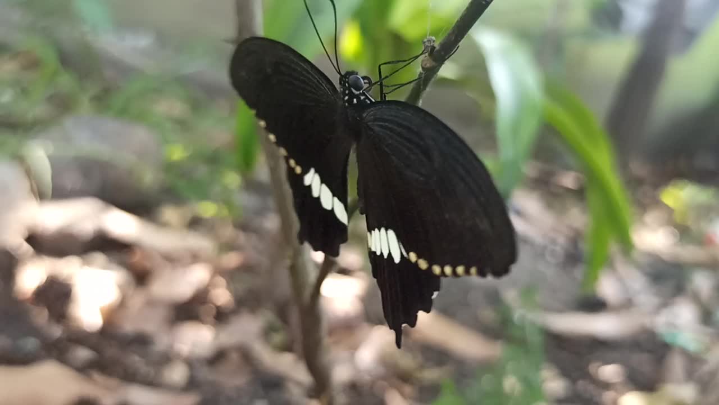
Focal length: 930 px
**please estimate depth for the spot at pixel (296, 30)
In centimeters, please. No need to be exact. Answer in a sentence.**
The distance between the lens and the spot at pixel (296, 30) is 32 cm.

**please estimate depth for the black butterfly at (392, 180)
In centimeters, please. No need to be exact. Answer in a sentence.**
The distance between the lens and the black butterfly at (392, 180) is 24 cm.

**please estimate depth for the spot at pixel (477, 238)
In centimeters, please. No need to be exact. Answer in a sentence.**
The distance between the lens and the spot at pixel (477, 238) is 23 cm.

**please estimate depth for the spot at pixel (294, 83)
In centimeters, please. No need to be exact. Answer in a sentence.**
The distance between the lens and the spot at pixel (294, 83) is 25 cm.

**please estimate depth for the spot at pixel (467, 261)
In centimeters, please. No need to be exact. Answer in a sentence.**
The distance between the lens and the spot at pixel (467, 261) is 23 cm.

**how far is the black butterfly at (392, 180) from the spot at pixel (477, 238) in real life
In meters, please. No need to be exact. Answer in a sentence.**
distance from the spot at pixel (477, 238) to the black butterfly at (392, 180) is roughly 0.03 m

